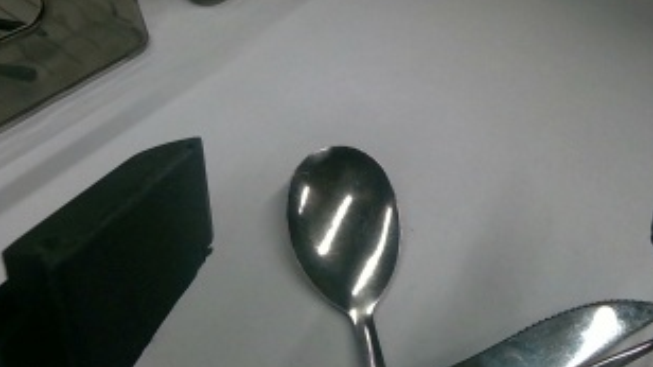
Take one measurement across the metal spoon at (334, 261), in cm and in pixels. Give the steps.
Real size ≈ 2.9 cm
Opposite edges: (299, 261), (395, 261)
Size in pixels = 395 - 299 = 96 px
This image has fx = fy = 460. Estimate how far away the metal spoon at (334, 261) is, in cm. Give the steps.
Distance from the camera = focal length × real size / size in pixels = 460 × 2.9 / 96 = 13.9 cm
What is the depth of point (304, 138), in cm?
17.5
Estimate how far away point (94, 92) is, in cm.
17.8
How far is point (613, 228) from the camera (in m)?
0.164
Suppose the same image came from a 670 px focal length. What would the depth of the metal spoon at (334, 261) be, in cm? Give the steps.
Distance from the camera = focal length × real size / size in pixels = 670 × 2.9 / 96 = 20.2 cm
